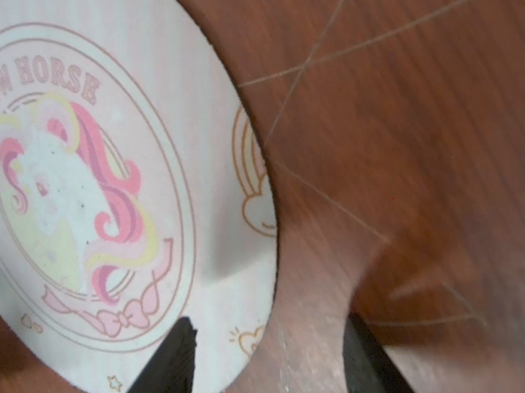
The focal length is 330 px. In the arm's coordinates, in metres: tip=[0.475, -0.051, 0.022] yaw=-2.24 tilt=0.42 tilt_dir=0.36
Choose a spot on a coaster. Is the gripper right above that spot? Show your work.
Coaster: pixel (101, 173)
Going straight down, the gripper lands at: (284, 316)
Offset right in the image ≈ -0.070 m
Offset up in the image ≈ 0.035 m
Image right, in the arm's axes = (cos(yaw), sin(yaw)) = (cos(-2.24), sin(-2.24)) = (-0.620, -0.784)
Image up, in the arm's axes = (-sin(yaw), cos(yaw)) = (0.784, -0.620)
Move = offset right × image right + offset up × image up = -0.070 × (-0.620, -0.784) + 0.035 × (0.784, -0.620) = (0.071, 0.033) m
Goal = tip + move = (0.475, -0.051) + (0.071, 0.033) = (0.546, -0.018) m
Distance to move = √(0.071² + 0.033²) = 0.078 m
Lined up (within 0.02 m)? 0.078 ≥ 0.02, so no
